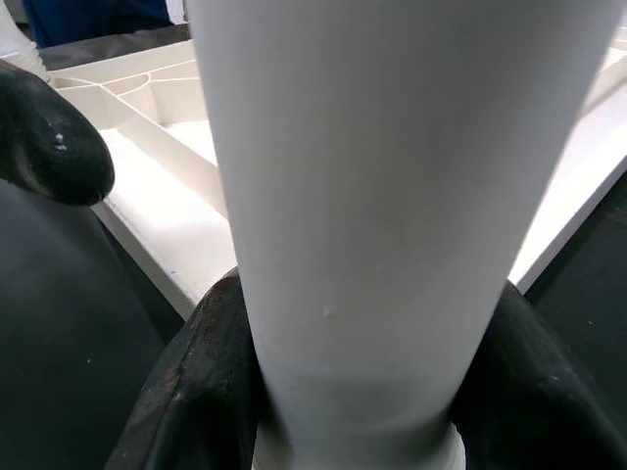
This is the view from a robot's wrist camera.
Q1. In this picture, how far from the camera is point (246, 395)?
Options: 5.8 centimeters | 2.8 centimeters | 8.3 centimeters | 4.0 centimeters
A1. 5.8 centimeters

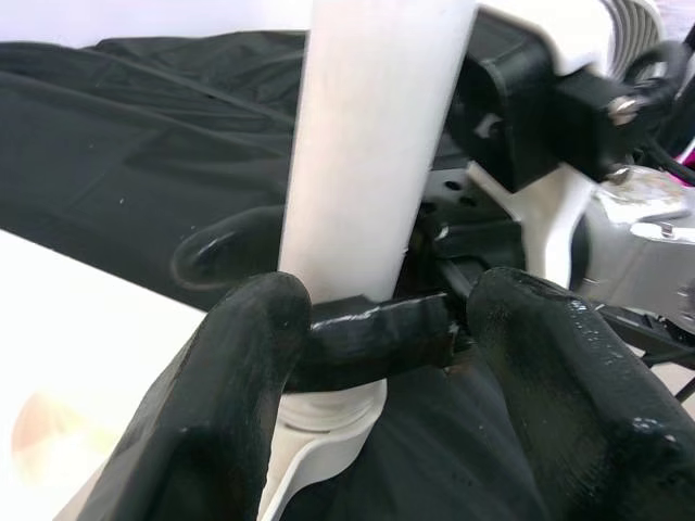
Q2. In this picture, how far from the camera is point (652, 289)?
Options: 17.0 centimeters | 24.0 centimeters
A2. 17.0 centimeters

